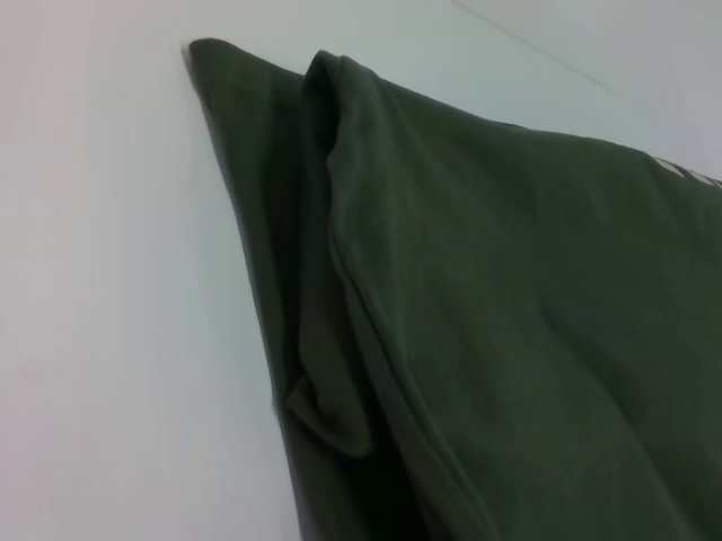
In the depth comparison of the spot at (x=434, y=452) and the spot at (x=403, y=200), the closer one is the spot at (x=434, y=452).
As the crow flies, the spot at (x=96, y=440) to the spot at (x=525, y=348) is 17.5 cm.
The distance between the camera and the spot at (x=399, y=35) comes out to 35.4 cm.
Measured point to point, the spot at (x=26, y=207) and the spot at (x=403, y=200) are 14.1 cm apart.
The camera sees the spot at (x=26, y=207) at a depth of 19.0 cm.
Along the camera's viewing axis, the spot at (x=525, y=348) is 28.4 cm out.
